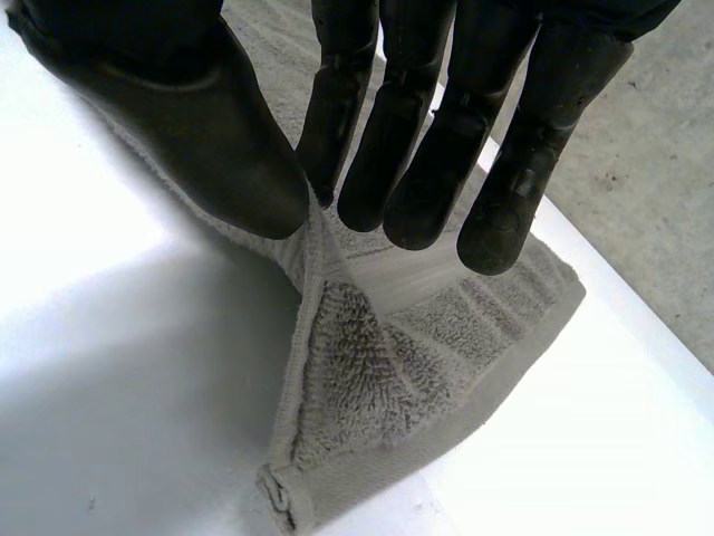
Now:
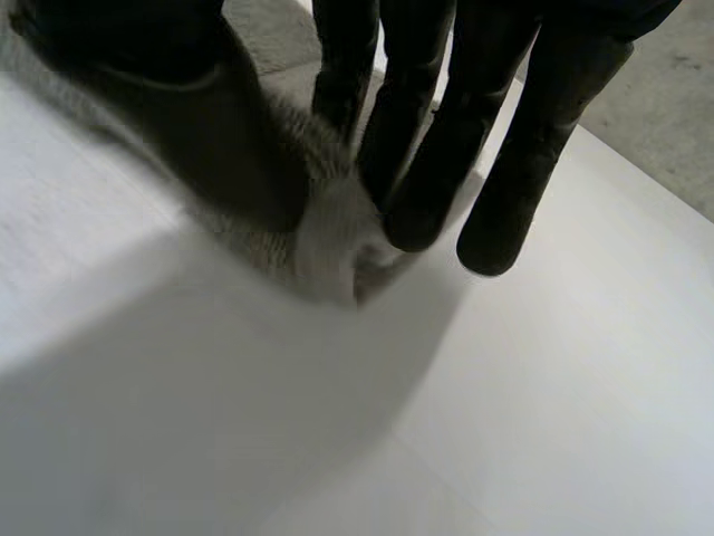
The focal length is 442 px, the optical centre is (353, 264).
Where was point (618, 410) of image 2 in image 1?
out of view
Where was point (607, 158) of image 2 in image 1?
[678, 354]
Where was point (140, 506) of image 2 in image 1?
out of view
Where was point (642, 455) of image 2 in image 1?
out of view
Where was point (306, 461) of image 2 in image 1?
out of view
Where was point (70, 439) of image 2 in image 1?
out of view
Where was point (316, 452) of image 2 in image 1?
out of view
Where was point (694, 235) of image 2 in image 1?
out of view
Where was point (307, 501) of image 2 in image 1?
out of view
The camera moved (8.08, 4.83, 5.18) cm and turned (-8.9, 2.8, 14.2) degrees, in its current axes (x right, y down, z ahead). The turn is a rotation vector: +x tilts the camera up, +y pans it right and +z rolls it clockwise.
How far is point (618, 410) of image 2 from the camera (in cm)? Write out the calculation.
Match in image 1: out of view, so can't triangulate
Depth ≈ 17.5 cm
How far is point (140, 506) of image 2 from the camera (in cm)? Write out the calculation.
Match in image 1: out of view, so can't triangulate
Depth ≈ 8.7 cm
